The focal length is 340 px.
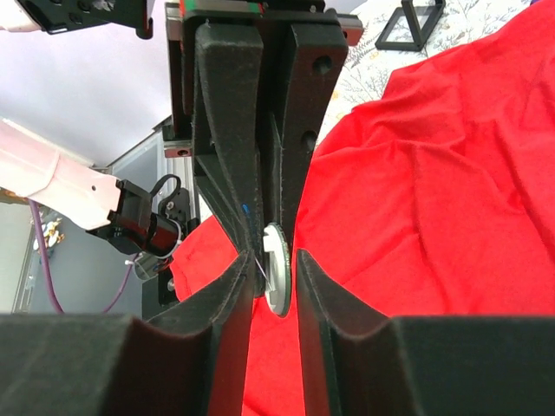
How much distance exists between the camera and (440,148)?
1.156 feet

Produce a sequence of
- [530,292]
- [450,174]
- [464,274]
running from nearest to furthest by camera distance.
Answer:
[530,292] → [464,274] → [450,174]

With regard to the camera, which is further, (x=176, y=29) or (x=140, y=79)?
(x=140, y=79)

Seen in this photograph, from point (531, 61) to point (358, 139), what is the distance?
0.192 meters

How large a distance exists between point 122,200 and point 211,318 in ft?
1.406

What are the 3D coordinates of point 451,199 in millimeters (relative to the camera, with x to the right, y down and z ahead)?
(177, -12, 346)

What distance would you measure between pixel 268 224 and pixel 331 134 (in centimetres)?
31.1

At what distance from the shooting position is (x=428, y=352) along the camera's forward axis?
1.26 inches

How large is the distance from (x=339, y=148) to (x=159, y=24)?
378 millimetres

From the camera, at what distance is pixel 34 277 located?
0.786 metres

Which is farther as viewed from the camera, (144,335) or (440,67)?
(440,67)

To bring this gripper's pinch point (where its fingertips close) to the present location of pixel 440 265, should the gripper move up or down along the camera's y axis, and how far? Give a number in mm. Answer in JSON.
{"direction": "down", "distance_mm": 33}

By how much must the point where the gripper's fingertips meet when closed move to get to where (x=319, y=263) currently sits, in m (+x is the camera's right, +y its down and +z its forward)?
(0.050, 0.041, 0.252)

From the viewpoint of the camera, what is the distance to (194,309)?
8.1 centimetres

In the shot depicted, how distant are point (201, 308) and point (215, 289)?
15 millimetres

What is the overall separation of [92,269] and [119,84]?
1.196 ft

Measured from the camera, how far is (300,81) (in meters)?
0.133

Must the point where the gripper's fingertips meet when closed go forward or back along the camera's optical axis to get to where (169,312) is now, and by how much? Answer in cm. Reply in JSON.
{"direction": "back", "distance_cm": 6.9}

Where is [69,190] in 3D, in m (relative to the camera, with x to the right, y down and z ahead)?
(-0.246, -0.026, 0.399)

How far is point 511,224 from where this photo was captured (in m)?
0.317

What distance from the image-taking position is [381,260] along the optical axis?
1.200 feet

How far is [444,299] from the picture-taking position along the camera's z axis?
1.053 feet

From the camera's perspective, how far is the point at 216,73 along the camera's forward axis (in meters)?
0.122

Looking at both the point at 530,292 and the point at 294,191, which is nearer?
the point at 294,191

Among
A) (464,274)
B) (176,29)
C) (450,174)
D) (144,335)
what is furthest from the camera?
(450,174)

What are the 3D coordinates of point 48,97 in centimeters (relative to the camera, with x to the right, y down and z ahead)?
(-43.5, -21.7, 63.8)

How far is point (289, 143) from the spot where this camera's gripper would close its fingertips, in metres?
0.050
